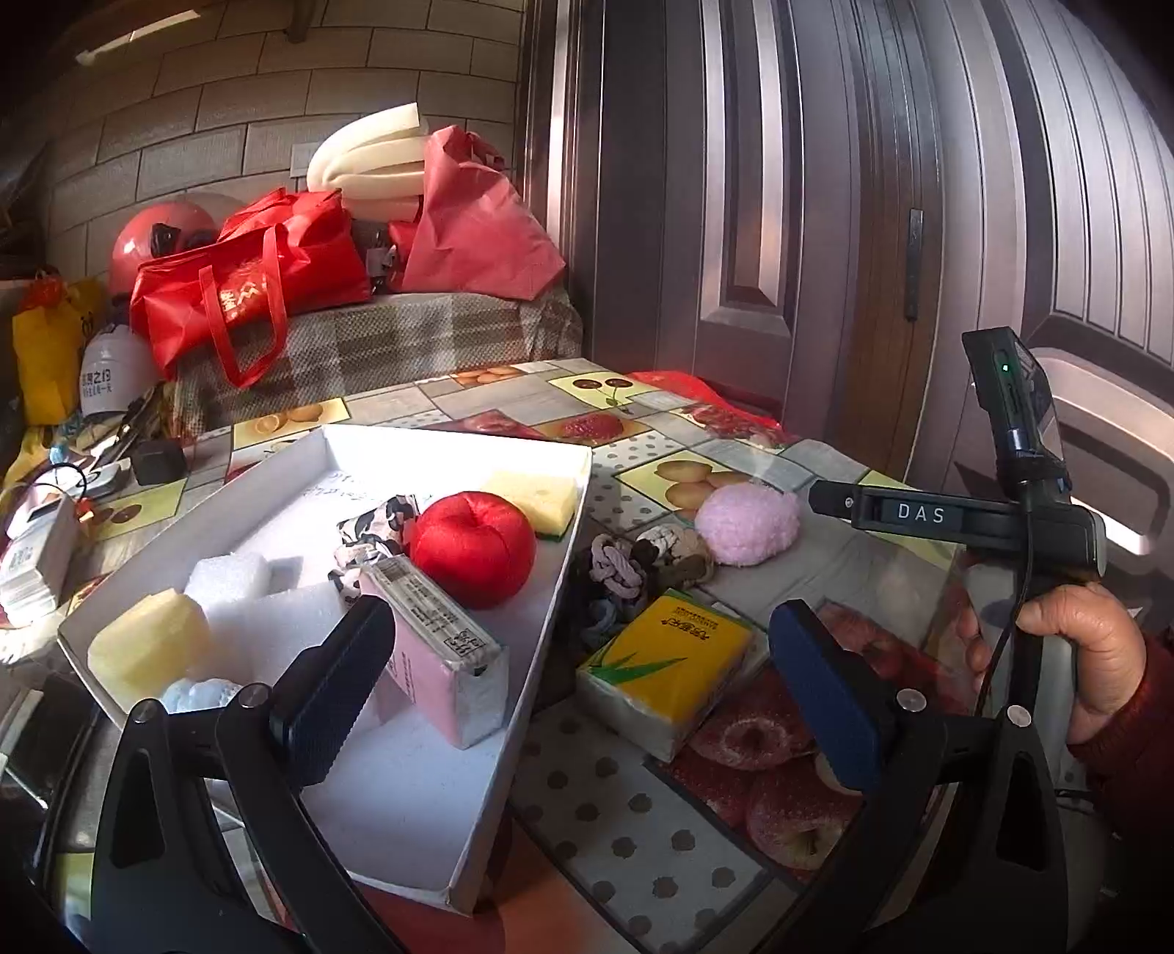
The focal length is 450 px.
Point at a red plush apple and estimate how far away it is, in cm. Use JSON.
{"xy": [475, 541], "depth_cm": 21.2}
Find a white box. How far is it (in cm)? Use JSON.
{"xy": [405, 806], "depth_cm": 12.7}
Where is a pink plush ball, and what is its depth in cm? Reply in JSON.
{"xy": [748, 525], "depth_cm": 25.8}
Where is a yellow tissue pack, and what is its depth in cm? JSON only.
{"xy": [662, 674], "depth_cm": 16.7}
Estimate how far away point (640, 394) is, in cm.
60.0
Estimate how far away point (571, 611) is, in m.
0.22
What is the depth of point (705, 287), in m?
0.82
